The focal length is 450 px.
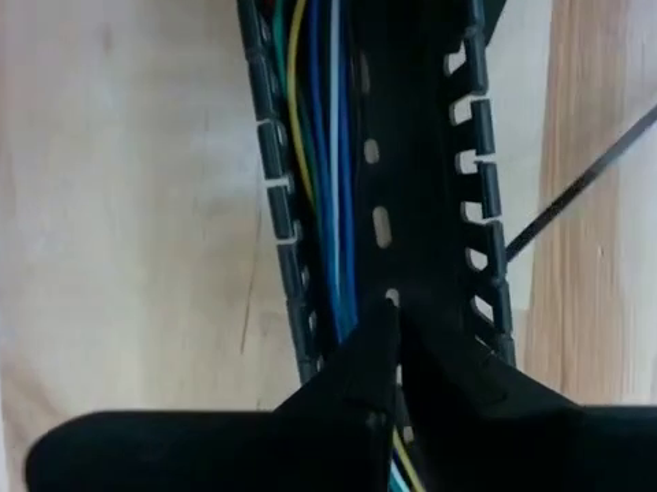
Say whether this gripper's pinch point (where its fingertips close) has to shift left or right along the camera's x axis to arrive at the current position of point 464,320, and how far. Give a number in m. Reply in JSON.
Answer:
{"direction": "right", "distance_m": 0.022}

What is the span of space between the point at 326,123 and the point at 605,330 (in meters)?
0.114

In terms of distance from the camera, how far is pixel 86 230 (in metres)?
0.149

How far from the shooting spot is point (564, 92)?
0.131 m

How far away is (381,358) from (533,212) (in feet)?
0.302

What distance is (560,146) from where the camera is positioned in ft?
0.440

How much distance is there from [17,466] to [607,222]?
8.61 inches

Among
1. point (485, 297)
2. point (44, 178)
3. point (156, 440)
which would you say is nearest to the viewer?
point (156, 440)

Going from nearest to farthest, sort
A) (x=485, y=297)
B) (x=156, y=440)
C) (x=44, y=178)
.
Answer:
(x=156, y=440)
(x=485, y=297)
(x=44, y=178)

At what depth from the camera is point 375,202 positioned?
13.3 centimetres

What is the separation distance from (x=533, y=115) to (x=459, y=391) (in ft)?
0.345

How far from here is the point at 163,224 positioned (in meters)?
0.147

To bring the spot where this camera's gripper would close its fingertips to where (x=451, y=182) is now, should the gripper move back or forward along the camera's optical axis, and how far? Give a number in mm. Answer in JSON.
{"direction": "forward", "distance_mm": 22}

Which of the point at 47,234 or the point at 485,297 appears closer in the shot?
the point at 485,297

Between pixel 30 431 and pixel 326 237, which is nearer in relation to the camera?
pixel 326 237

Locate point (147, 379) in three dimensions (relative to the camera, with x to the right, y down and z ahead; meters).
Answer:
(-0.061, 0.045, 0.155)

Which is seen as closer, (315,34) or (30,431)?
(315,34)

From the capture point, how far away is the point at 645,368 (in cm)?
14.3

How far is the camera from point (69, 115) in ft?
0.471

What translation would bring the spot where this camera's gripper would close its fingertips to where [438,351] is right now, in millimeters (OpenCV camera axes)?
(-1, -1, -35)

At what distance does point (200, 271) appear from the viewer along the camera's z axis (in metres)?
0.148

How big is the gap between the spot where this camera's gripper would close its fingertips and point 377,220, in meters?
0.037

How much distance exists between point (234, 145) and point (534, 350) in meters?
0.119

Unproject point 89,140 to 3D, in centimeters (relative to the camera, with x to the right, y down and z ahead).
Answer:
(-7.4, -3.3, 14.4)

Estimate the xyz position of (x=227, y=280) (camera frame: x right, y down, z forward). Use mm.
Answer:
(-32, 11, 148)

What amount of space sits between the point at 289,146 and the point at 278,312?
0.181 ft

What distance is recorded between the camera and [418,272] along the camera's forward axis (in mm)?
134
